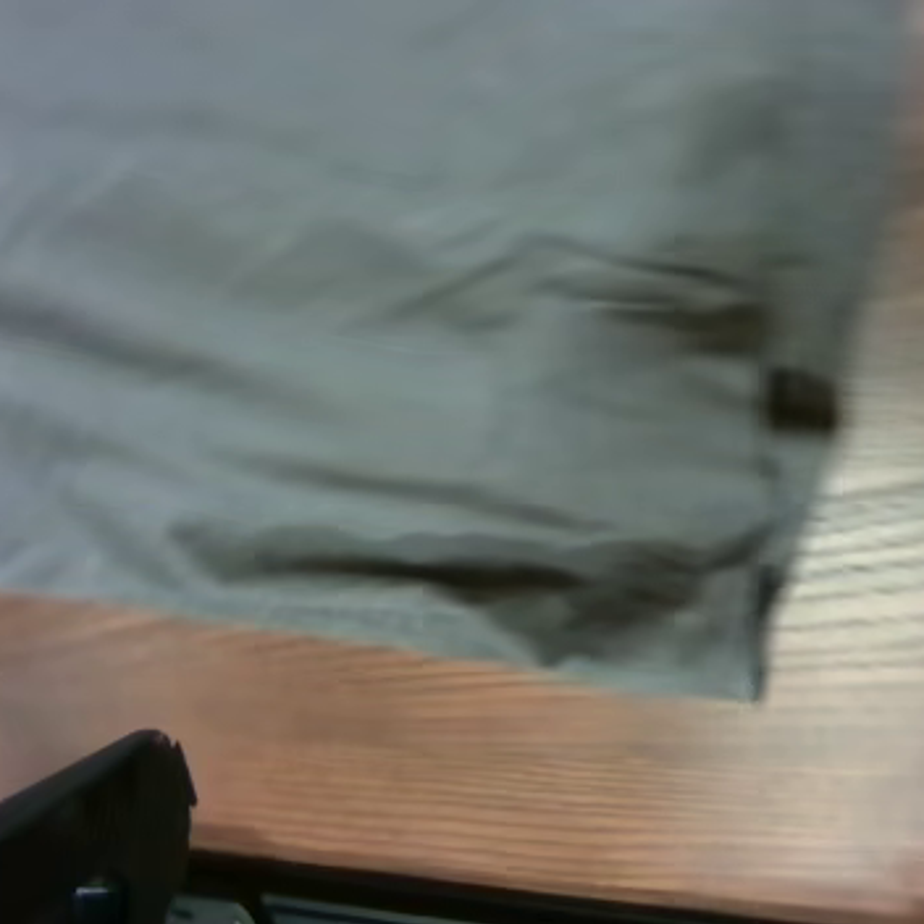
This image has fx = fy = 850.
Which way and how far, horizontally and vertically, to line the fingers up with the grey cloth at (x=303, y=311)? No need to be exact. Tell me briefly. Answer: About 91mm to the left and 4mm up.
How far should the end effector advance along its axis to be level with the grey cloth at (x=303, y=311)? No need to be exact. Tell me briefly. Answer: Approx. 197mm.
